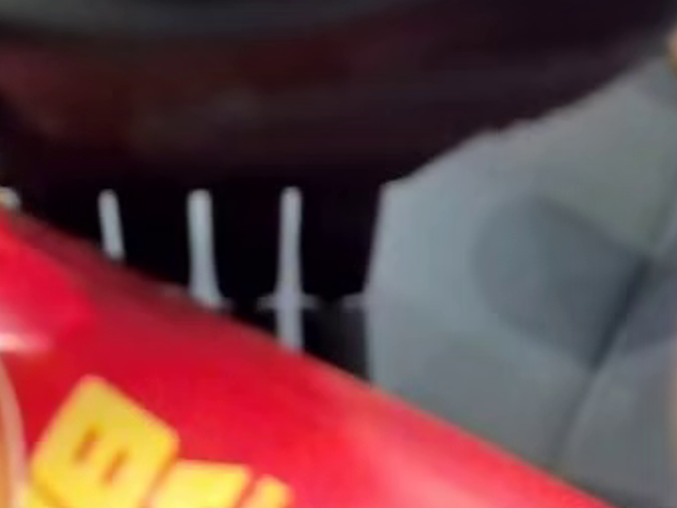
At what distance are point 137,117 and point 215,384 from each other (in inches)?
1.57

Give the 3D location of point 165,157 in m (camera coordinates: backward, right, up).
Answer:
(-0.070, -0.021, 0.011)

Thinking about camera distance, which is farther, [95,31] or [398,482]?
[398,482]

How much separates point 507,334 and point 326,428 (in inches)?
9.00

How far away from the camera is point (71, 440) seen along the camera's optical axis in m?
0.079

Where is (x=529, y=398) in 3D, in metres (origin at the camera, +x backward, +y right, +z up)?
(-0.289, 0.085, -0.067)

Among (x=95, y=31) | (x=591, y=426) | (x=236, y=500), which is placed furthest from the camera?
(x=591, y=426)

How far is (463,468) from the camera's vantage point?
0.086 m

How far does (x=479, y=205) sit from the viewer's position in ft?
1.057

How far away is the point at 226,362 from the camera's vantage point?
8.7 centimetres

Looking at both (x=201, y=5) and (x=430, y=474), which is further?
(x=430, y=474)

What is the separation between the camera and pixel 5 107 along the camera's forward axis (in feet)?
0.191

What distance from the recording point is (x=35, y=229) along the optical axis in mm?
89

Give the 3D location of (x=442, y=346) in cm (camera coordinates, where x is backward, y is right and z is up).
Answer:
(-29.3, 4.8, -4.4)

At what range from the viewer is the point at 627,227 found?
321 millimetres

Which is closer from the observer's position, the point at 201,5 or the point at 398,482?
the point at 201,5

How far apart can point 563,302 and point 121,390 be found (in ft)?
0.858

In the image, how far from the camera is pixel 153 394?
3.23 inches

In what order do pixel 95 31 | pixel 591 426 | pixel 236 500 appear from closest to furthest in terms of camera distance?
pixel 95 31, pixel 236 500, pixel 591 426

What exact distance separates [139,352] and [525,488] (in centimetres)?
5.7

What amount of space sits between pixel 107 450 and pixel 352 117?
5.5 centimetres

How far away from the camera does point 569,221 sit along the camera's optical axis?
1.059ft
